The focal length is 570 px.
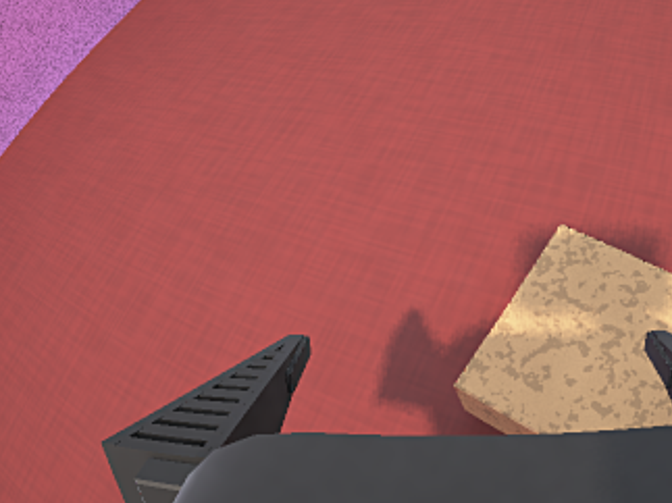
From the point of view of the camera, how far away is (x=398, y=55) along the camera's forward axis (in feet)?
1.06

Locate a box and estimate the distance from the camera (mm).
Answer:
(589, 341), 167 mm

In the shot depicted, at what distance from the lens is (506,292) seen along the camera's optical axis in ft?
0.72

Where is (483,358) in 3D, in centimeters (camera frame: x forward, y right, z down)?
(17.7, 4.7, 3.5)

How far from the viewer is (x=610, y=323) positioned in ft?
0.55

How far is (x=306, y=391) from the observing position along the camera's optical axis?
227 mm

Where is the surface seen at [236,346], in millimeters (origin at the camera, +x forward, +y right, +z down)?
(250, -45, 42)

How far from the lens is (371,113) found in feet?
0.99

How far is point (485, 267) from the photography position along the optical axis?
0.753 ft

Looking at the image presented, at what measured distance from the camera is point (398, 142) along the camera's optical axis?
283mm

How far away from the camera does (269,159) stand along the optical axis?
30.8 cm
